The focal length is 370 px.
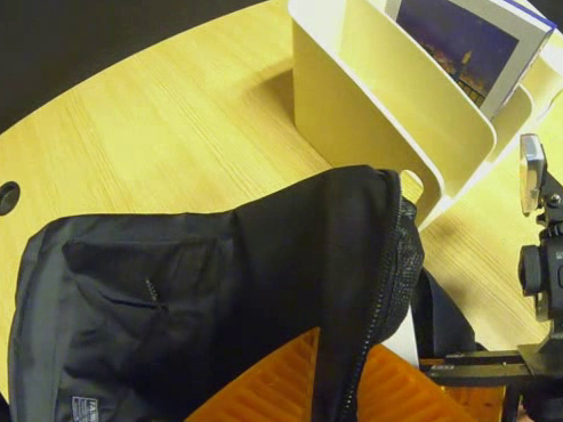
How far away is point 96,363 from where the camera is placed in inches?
11.40

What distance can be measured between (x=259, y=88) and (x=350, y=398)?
47.8 centimetres

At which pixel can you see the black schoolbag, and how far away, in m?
(139, 315), 0.319 m

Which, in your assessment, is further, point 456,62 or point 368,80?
point 368,80

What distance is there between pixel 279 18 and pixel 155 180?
1.288ft

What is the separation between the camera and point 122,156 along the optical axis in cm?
45.2

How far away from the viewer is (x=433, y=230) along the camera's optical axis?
384 millimetres

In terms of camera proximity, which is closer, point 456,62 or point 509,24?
point 509,24

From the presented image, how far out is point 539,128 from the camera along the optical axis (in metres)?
0.441

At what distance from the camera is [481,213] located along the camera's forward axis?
38.8 cm

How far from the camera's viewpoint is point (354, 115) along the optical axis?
12.26 inches

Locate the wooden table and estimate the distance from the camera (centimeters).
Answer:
[139, 122], 47.6 centimeters

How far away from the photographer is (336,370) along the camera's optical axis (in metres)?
0.107

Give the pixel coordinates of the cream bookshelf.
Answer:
(391, 98)

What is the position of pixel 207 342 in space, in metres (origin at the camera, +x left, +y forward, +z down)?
(0.070, 0.307, 0.135)

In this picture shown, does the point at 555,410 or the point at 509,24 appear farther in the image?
the point at 509,24

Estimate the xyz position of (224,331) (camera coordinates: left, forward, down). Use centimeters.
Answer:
(5.4, 31.0, 12.2)

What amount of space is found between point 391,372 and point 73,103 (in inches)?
23.89

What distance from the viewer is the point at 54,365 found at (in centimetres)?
27.1

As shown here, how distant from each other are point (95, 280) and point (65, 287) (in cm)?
3.5
